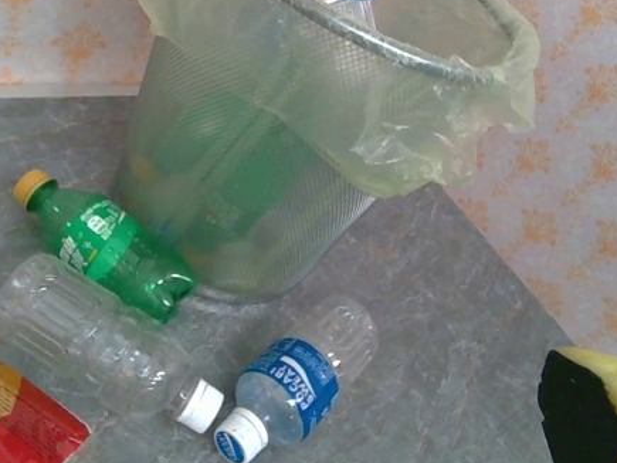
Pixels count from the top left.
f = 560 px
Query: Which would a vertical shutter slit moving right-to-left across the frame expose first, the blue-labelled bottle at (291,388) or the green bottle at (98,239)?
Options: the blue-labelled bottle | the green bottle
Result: the blue-labelled bottle
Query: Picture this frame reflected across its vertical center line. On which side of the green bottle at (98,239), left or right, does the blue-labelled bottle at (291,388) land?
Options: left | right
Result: left
